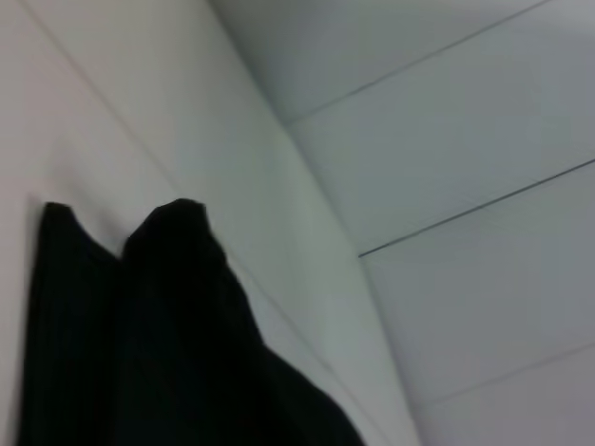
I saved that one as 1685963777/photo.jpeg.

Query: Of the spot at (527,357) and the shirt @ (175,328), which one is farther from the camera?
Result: The spot at (527,357).
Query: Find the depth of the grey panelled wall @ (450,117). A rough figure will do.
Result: Approximately 115 cm.
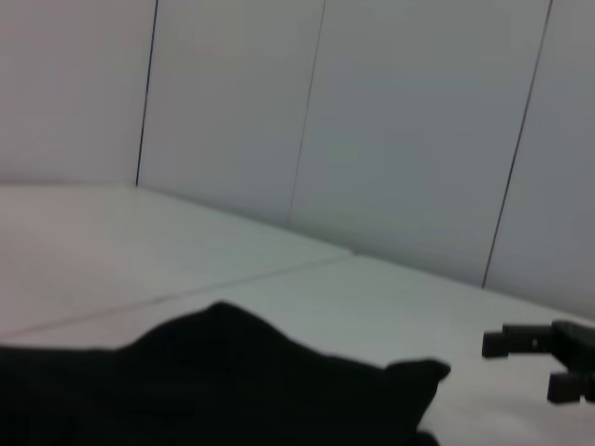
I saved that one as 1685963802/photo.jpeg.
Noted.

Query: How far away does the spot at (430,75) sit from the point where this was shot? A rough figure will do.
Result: Approximately 92 cm.
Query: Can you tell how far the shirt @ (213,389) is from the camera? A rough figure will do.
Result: Approximately 44 cm.
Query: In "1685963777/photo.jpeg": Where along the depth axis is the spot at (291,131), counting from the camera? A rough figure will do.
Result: Approximately 114 cm.
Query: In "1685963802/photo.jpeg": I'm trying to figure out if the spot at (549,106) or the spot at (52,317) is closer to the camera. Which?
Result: The spot at (52,317).
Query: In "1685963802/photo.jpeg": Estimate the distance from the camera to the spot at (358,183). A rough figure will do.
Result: Approximately 99 cm.
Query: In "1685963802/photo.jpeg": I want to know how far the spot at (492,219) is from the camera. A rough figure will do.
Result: Approximately 89 cm.
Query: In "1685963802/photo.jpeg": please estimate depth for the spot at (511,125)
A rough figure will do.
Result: Approximately 87 cm.
